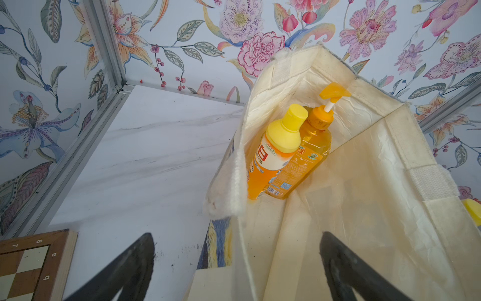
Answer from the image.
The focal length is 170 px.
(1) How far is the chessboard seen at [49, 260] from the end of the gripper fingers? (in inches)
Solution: About 12.3 in from the chessboard.
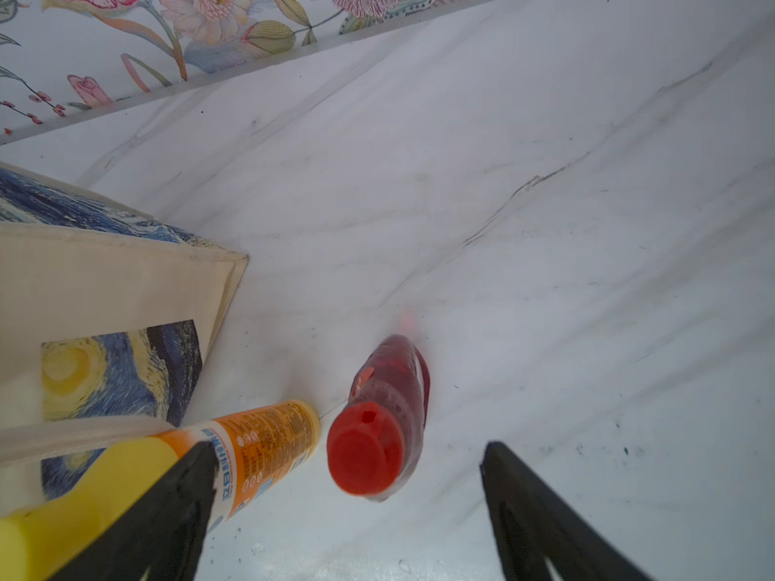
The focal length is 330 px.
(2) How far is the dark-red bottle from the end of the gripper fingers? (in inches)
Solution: About 0.8 in from the dark-red bottle.
